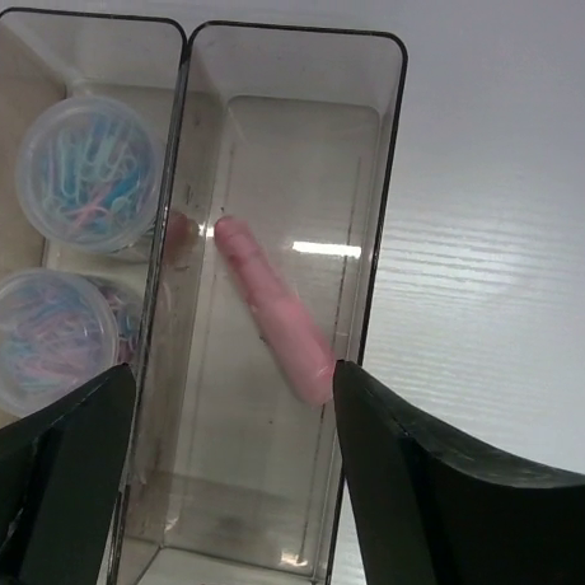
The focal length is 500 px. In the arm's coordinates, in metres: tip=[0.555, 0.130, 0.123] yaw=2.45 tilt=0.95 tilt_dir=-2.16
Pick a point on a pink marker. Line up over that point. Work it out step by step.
Pink marker: at (303, 352)
Spot straight below the gripper: (266, 363)
Gap right in the image ≈ 0.017 m
Gap up in the image ≈ 0.005 m
Image right, in the arm's axes = (cos(yaw), sin(yaw)) = (cos(2.45), sin(2.45)) = (-0.770, 0.638)
Image up, in the arm's axes = (-sin(yaw), cos(yaw)) = (-0.638, -0.770)
Move = gap right × image right + gap up × image up = 0.017 × (-0.770, 0.638) + 0.005 × (-0.638, -0.770) = (-0.016, 0.007) m
Goal = tip + move = (0.555, 0.130) + (-0.016, 0.007) = (0.539, 0.137) m
Length of the move = √((-0.016)² + 0.007²) = 0.017 m
Lined up before moving (within 0.02 m)? 0.017 < 0.02, so yes
